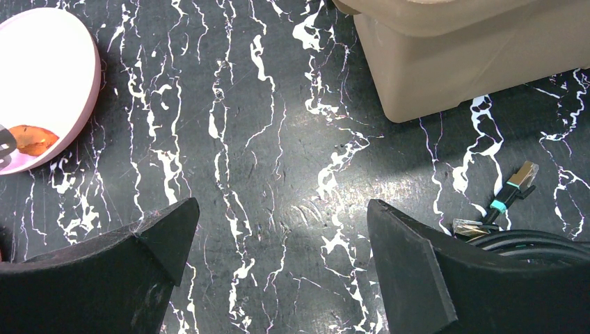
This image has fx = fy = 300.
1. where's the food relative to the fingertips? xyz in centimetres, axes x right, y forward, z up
(-27.2, 17.3, 5.1)
